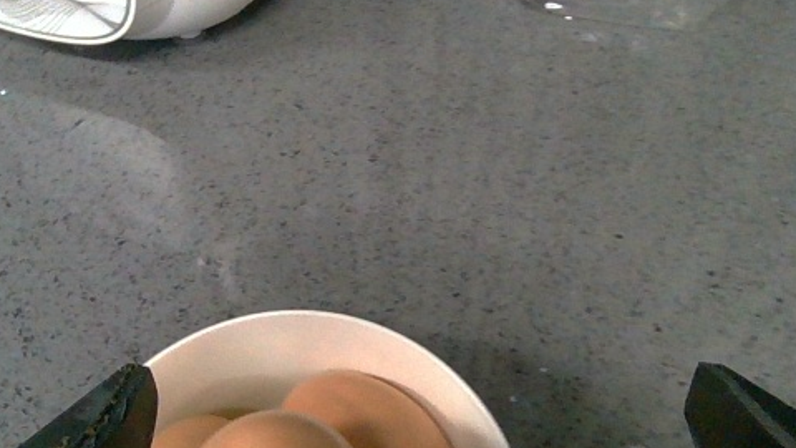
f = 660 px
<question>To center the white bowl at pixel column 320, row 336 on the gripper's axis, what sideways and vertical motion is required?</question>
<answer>Left: 1.8 cm / down: 5.1 cm</answer>
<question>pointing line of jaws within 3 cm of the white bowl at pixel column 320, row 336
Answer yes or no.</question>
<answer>No</answer>
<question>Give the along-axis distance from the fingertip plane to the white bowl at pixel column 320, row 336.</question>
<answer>7.6 cm</answer>
